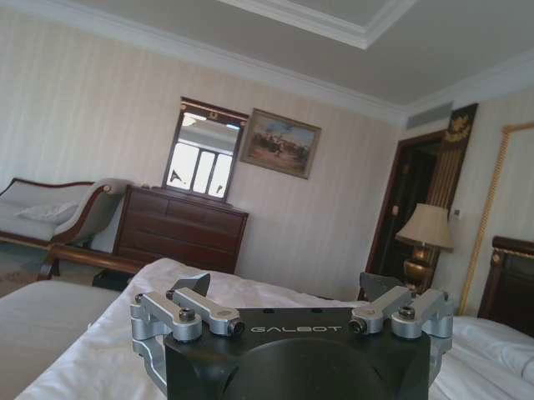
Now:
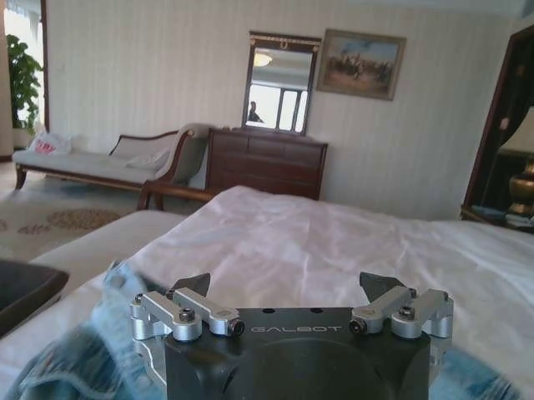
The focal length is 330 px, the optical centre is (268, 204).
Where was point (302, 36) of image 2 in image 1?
[231, 110]
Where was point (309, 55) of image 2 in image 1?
[237, 128]
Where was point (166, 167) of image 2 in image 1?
[71, 222]
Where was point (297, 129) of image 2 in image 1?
[217, 194]
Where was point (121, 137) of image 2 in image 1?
[15, 180]
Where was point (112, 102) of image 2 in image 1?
[10, 139]
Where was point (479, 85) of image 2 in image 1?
[376, 176]
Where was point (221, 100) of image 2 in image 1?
[142, 156]
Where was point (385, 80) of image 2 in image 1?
[303, 160]
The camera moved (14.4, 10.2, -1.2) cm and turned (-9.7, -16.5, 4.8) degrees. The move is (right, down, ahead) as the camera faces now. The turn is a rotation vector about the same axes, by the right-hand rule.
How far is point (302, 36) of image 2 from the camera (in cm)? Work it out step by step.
Same point in image 1: (231, 110)
Lens distortion: small
Without the rotation = (231, 110) rotated by (9.7, 16.5, -4.8) degrees = (317, 44)
Disparity in x = 317 - 302 = 15 px
Pixels from centre = 317 - 268 = 49 px
Depth = (focal length * move right - pixels from centre * move ahead) / disparity = (330 * 14.4 - 49 * (-1.2)) / 15 = (4752 - (-58.8)) / 15 = 4810.8 / 15 = 320.7 cm
